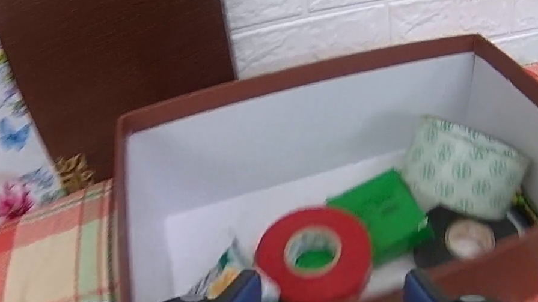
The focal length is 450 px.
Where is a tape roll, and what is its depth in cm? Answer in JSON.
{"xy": [454, 167], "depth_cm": 28.1}
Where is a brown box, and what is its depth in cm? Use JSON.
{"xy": [214, 161], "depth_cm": 32.9}
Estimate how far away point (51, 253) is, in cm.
33.3
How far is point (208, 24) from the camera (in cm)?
37.7
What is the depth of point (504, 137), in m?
0.338
